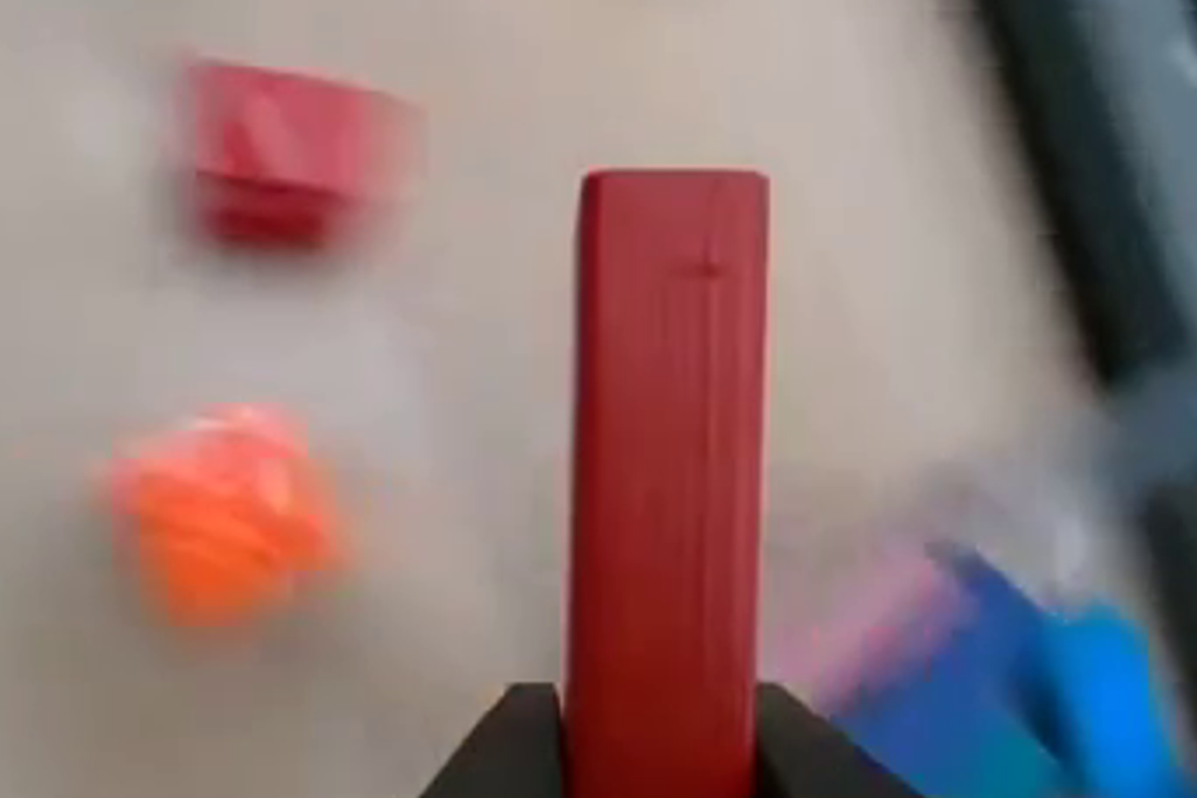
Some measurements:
vertically in the picture, does the long red bar go down or up to reach the red block at (288, 127)? Return JSON.
=> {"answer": "up"}
Is the measured width of the red block at (288, 127) above 1 centimeter? Return JSON.
=> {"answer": true}
Would the red block at (288, 127) have to shift to the right or to the left to be centred horizontally in the shot? Return JSON.
=> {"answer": "right"}
Which side of the image would the red block at (288, 127) move toward on its way to the long red bar, the left or the right? Return JSON.
=> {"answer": "right"}
To get to the red block at (288, 127), which way along the depth axis does the long red bar move, closer to the camera or farther from it? Return JSON.
=> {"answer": "farther"}
